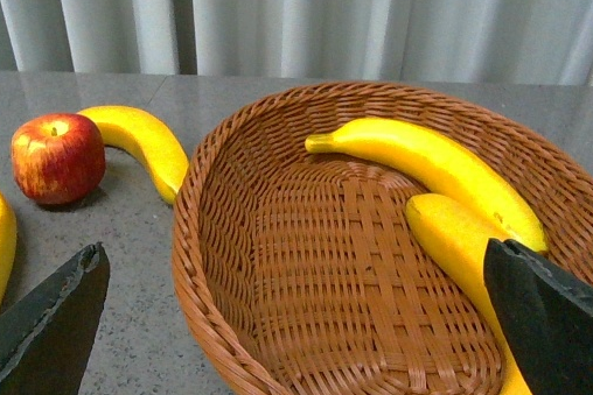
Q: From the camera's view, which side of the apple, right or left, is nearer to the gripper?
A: right
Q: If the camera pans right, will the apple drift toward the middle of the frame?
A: no
